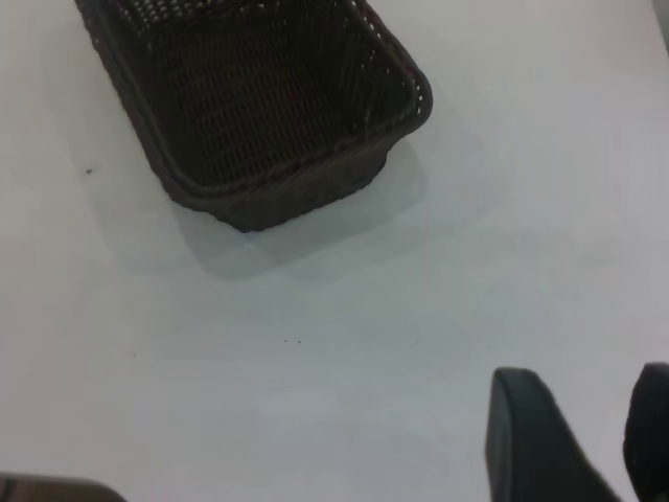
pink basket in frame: False
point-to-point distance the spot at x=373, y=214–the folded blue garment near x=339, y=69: Not in view
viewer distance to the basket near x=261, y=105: 543mm
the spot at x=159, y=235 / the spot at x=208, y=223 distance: 39mm
